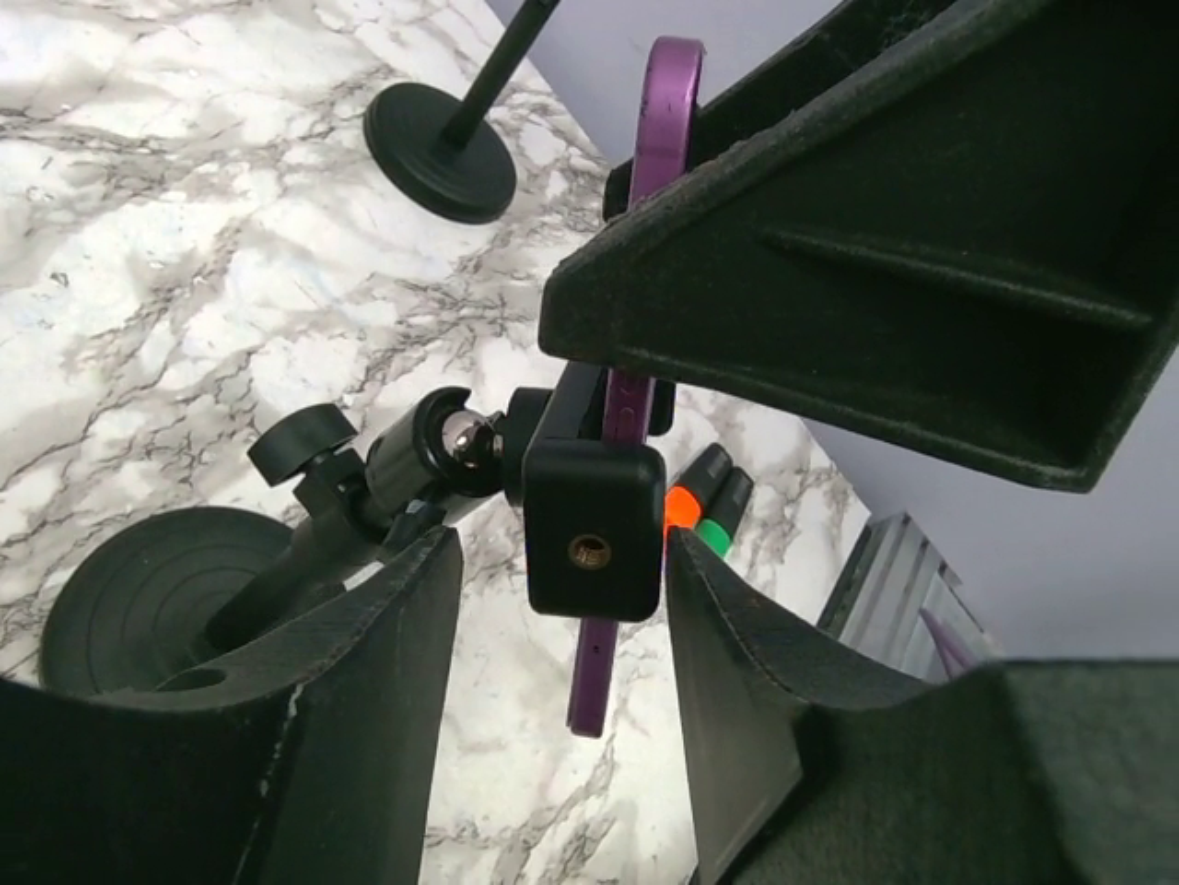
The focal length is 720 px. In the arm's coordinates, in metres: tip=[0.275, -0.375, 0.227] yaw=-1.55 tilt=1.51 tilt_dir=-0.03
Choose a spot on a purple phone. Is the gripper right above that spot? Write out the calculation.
Purple phone: pixel (677, 59)
Spot straight below the gripper: (562, 543)
Gap right in the image ≈ -0.033 m (measured in the arm's xy plane; from this camera angle, the point appears right of the landing spot)
Gap up in the image ≈ 0.036 m
Image right, in the arm's axes = (cos(yaw), sin(yaw)) = (cos(-1.55), sin(-1.55)) = (0.021, -1.000)
Image up, in the arm's axes = (-sin(yaw), cos(yaw)) = (1.000, 0.021)
Move = gap right × image right + gap up × image up = -0.033 × (0.021, -1.000) + 0.036 × (1.000, 0.021) = (0.035, 0.034) m
Target = tip + move = (0.275, -0.375) + (0.035, 0.034) = (0.310, -0.341) m
Length of the move = √(0.035² + 0.034²) = 0.049 m
Lined up (within 0.02 m)? 0.049 ≥ 0.02, so no
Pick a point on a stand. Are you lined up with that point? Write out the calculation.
Stand: pixel (431, 139)
Spot straight below the gripper: (562, 543)
Gap right in the image ≈ 0.003 m
Gap up in the image ≈ 0.386 m
Image right, in the arm's axes = (cos(yaw), sin(yaw)) = (cos(-1.55), sin(-1.55)) = (0.021, -1.000)
Image up, in the arm's axes = (-sin(yaw), cos(yaw)) = (1.000, 0.021)
Move = gap right × image right + gap up × image up = 0.003 × (0.021, -1.000) + 0.386 × (1.000, 0.021) = (0.386, 0.005) m
Target = tip + move = (0.275, -0.375) + (0.386, 0.005) = (0.661, -0.370) m
Length of the move = √(0.386² + 0.005²) = 0.386 m
Lined up (within 0.02 m)? 0.386 ≥ 0.02, so no
